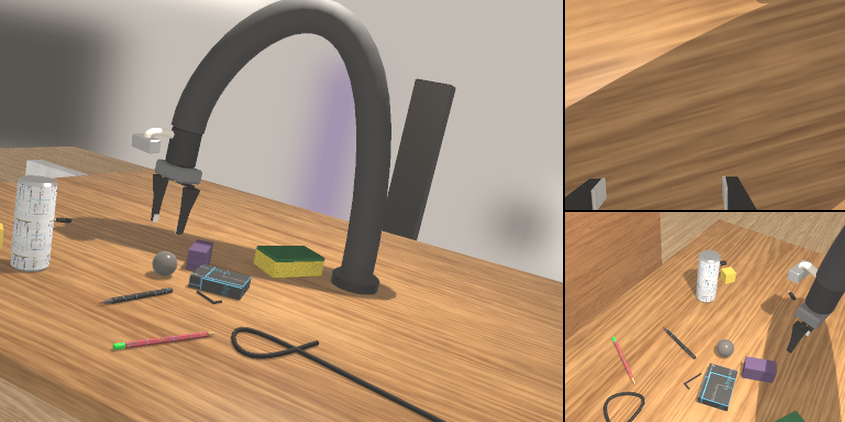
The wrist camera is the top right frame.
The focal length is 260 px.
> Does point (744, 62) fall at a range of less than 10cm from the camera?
No
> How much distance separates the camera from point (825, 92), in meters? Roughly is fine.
Roughly 0.18m from the viewpoint.
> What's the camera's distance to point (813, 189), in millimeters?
That's 181mm.
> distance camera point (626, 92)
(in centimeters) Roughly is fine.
About 17cm.
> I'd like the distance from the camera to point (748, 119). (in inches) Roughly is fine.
Close to 7in.
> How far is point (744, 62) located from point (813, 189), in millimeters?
Roughly 100mm in a straight line.
